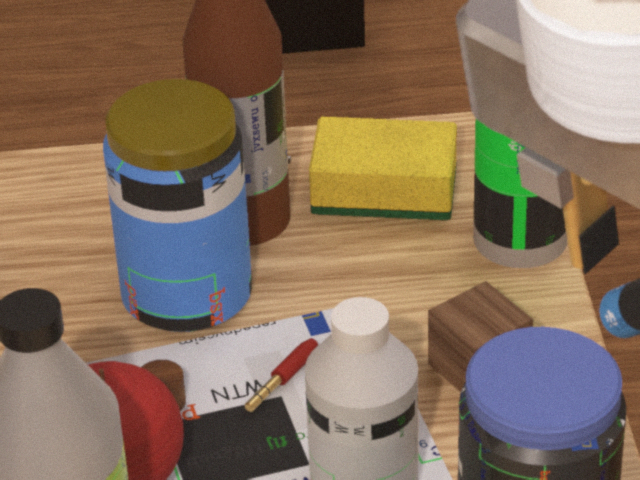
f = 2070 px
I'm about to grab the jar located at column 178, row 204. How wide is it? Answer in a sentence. I'd put it at 79 millimetres.
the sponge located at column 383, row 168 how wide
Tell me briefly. Best guess: 92 millimetres.
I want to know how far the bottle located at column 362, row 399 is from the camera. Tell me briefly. About 1072 millimetres from the camera.
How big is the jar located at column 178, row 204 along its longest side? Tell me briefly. Maybe 152 millimetres.
